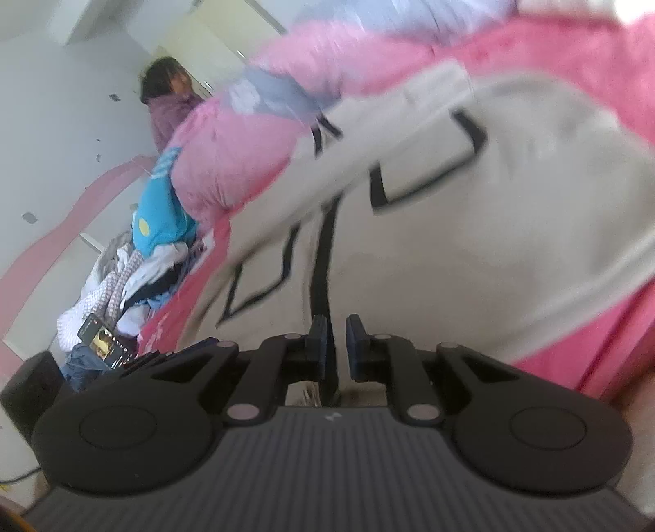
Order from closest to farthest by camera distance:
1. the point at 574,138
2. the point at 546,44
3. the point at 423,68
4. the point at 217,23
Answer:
the point at 574,138, the point at 546,44, the point at 423,68, the point at 217,23

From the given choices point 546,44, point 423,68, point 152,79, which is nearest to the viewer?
point 546,44

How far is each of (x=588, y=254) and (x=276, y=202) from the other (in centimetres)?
45.1

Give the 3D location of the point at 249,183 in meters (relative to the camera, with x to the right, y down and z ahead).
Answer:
(-0.197, -0.166, 0.695)

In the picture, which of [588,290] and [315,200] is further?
[315,200]

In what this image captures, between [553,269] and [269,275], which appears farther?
[269,275]

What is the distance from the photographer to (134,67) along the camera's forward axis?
6.236 feet

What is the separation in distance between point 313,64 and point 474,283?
0.596 m

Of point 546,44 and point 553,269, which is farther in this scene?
point 546,44

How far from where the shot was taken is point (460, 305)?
13.9 centimetres

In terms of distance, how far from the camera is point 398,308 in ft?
0.535

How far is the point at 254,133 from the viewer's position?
659 mm

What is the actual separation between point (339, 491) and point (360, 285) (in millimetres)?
160

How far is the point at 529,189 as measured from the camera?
14.3 cm

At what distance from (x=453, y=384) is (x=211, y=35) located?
102.08 inches

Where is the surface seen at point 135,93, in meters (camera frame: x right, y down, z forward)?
(-1.589, -1.292, 1.831)

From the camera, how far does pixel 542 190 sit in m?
0.136

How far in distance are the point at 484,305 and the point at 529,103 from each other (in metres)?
0.177

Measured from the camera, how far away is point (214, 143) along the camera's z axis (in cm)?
69.1

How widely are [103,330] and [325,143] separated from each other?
653 mm

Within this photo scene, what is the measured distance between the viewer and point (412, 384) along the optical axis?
6.7 cm

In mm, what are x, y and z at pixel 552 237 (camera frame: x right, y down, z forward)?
(104, -8, 120)

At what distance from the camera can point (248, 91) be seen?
641 millimetres
